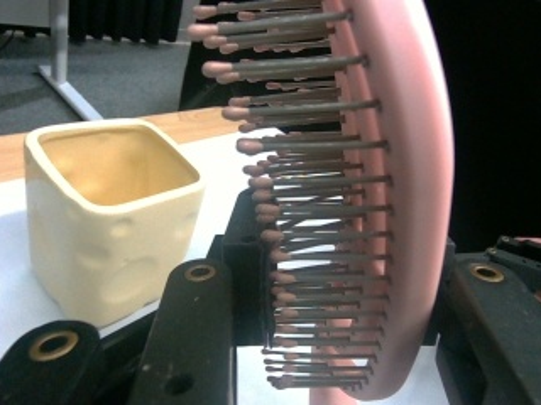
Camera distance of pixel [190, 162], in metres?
0.240
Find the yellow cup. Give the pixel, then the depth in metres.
[112, 216], 0.186 m
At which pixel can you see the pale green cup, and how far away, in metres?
No pale green cup in this image
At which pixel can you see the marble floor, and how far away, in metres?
Not in view
